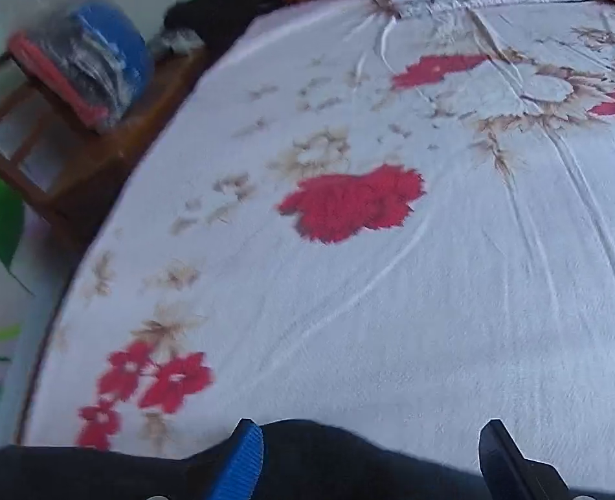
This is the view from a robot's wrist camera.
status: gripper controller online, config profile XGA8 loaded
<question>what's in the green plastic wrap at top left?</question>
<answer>the plastic is clear, not green; something blue and red is inside</answer>
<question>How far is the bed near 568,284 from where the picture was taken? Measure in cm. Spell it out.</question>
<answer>Nineteen centimetres.</answer>
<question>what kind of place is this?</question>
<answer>indoors, looks like a bedroom</answer>
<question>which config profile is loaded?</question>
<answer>XGA8</answer>
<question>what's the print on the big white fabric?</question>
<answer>red and brown flowers</answer>
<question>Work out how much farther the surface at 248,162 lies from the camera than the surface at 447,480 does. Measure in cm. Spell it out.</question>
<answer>Twenty-seven centimetres.</answer>
